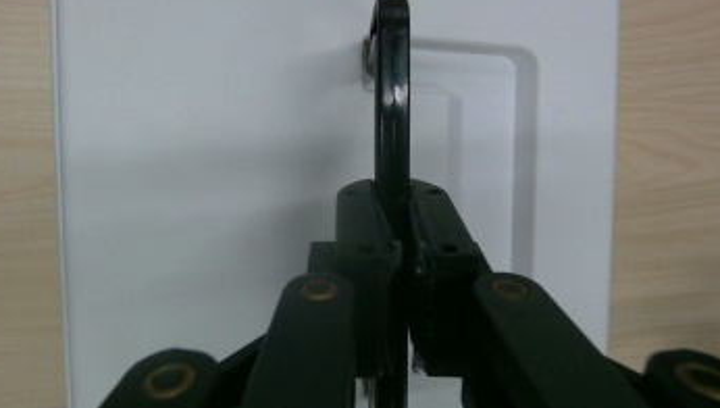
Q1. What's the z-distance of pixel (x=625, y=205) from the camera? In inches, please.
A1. about 13.8 inches

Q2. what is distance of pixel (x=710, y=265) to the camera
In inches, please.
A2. about 14.8 inches

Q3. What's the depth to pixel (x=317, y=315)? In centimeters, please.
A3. about 6.7 centimeters

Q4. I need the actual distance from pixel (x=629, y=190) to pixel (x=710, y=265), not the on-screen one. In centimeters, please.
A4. about 10.4 centimeters

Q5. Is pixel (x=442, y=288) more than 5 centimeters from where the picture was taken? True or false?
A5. true

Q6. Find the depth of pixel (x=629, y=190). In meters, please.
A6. about 0.349 meters

